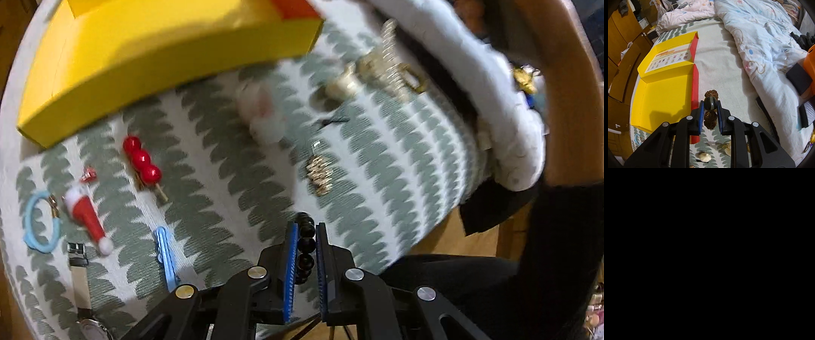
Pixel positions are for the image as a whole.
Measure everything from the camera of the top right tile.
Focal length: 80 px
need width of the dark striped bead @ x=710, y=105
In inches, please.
Probably around 0.7 in.

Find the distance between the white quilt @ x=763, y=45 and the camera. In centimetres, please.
About 24.8 cm.

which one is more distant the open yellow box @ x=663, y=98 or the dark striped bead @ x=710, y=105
I'd go with the open yellow box.

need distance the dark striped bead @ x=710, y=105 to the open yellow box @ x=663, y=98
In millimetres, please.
roughly 261 mm

